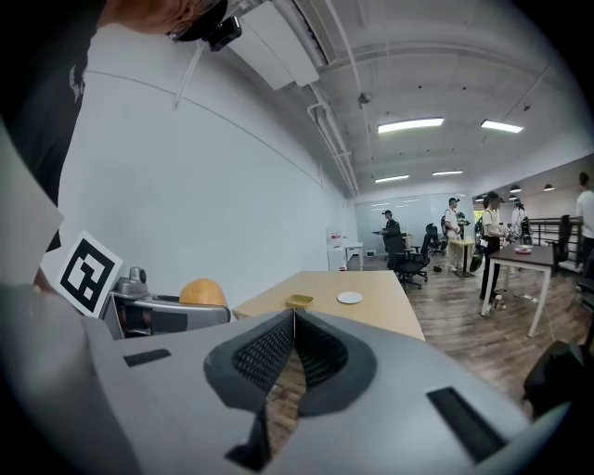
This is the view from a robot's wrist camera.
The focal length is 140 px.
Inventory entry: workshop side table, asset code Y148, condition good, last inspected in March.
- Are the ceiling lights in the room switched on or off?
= Switched on.
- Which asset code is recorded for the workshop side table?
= The recorded asset code is Y148.
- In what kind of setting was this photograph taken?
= It was taken indoors, in a large open workspace with white walls and a wood-look floor.
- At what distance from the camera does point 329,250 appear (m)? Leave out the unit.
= 2.52
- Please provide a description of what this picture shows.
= A wide-angle view past a grey gripper shows a light wooden table holding a small yellow dish and a white plate, with several people standing among tables and chairs in a large room behind it.
